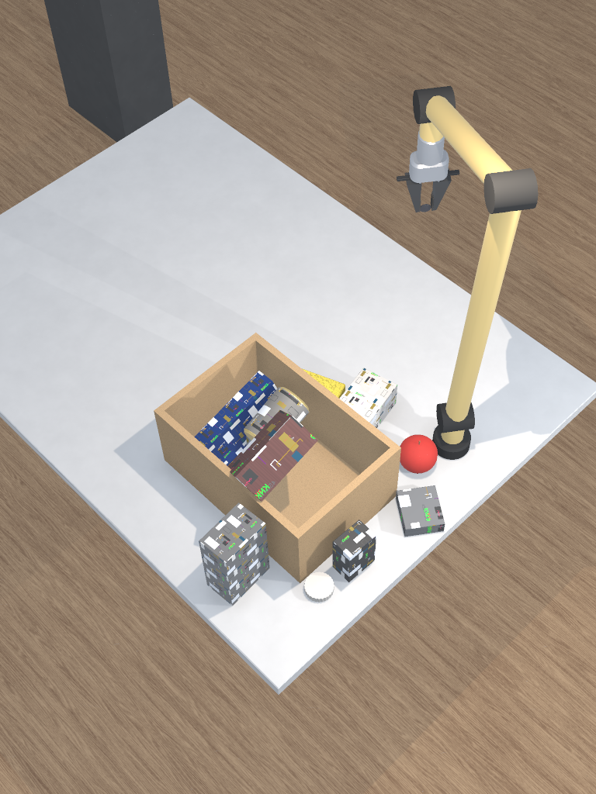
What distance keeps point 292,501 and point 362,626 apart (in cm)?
90.0

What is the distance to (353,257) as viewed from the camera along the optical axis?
251.4 cm

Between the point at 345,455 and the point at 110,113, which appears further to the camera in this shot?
the point at 110,113

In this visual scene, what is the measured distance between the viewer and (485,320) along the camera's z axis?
1.810 metres

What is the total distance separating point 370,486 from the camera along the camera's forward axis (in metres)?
2.015

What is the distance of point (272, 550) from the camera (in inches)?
80.72

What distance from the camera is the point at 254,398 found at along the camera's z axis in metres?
2.073

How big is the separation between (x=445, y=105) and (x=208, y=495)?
2.759ft

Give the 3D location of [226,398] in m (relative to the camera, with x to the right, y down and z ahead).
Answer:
(-0.142, 0.002, 2.213)

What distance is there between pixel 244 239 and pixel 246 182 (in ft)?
0.604

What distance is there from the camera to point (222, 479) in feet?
6.619

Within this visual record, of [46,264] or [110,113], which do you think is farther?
[110,113]

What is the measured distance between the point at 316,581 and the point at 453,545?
1104 millimetres

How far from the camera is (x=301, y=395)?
216.0cm

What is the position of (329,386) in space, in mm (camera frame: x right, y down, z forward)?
(64, -21, 2268)

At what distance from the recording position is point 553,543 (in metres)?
3.061

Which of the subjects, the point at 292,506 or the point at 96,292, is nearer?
the point at 292,506
